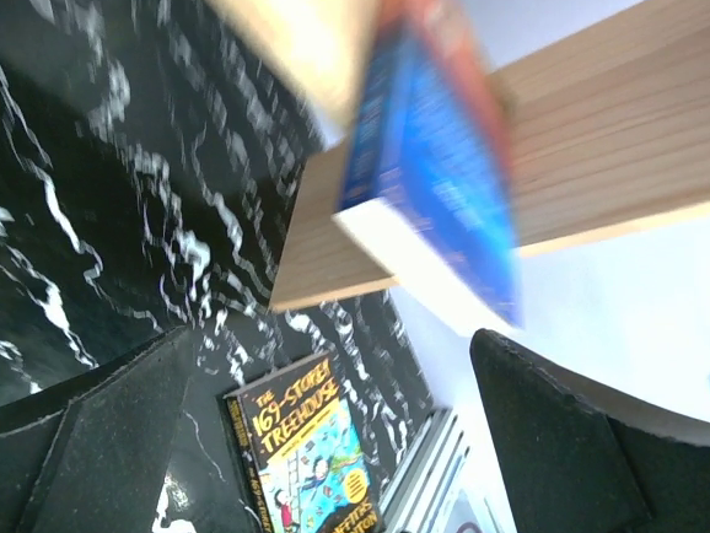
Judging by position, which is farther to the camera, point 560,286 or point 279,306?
point 560,286

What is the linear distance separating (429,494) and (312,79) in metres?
0.569

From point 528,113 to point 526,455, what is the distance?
340 millimetres

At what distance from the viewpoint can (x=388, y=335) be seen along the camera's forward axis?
63.3 cm

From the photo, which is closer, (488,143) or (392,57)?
(392,57)

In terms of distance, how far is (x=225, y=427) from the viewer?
0.399 m

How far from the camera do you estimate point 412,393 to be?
25.65 inches

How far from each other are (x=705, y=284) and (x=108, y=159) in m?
0.579

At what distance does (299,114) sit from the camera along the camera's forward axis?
22.69 inches

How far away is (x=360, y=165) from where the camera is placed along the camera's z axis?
0.230m

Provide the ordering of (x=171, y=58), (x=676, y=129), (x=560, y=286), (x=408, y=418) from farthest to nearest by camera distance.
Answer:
(x=408, y=418)
(x=560, y=286)
(x=171, y=58)
(x=676, y=129)

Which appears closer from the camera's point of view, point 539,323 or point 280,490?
point 280,490

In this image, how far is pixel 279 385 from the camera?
1.423 ft

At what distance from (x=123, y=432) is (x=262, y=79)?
0.505 m

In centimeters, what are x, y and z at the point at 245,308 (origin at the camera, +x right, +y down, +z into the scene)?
(-10.3, 4.0, 44.4)

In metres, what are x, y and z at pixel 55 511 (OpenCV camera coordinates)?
(-0.047, 0.039, 0.073)

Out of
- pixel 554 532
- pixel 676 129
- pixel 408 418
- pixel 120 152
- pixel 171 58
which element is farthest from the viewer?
pixel 408 418

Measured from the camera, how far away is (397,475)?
585mm

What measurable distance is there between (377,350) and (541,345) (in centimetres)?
21.0

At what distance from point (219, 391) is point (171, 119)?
0.242m

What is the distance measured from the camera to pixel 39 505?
6.9 centimetres

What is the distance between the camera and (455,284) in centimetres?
25.6

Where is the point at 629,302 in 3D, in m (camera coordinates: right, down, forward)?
(0.309, 0.041, 0.542)
